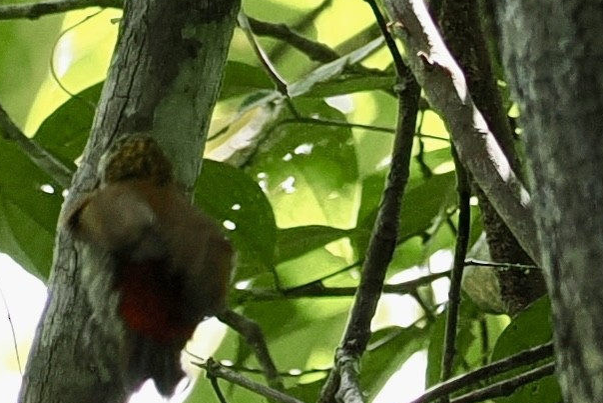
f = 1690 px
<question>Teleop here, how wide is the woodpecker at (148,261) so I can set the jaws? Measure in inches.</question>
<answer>3.1 in</answer>
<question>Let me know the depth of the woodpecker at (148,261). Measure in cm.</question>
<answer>86.9 cm</answer>
